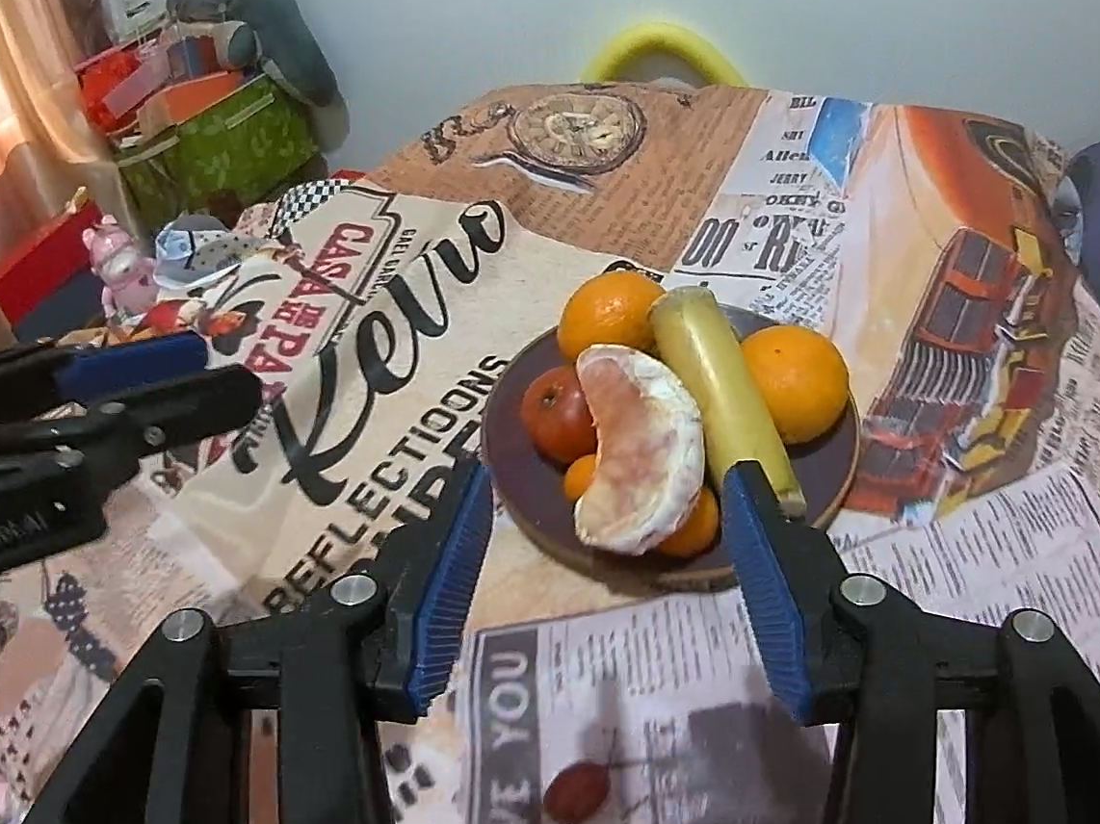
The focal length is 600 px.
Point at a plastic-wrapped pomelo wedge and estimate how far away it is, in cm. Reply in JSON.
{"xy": [649, 470], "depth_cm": 22.3}
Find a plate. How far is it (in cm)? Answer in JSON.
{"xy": [526, 478], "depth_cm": 28.2}
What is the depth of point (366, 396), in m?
0.353
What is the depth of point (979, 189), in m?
0.404
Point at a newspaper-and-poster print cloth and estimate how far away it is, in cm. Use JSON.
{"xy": [1018, 475], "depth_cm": 24.5}
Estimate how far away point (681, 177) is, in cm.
49.5
